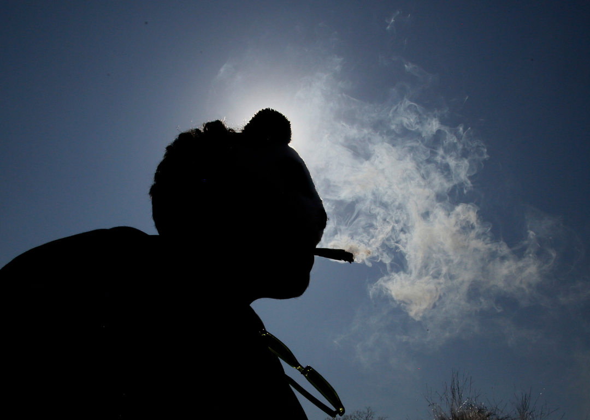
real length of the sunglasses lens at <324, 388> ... 0.07 m.
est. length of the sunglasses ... 0.13 m.
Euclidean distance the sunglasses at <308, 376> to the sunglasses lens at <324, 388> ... 0.02 m.
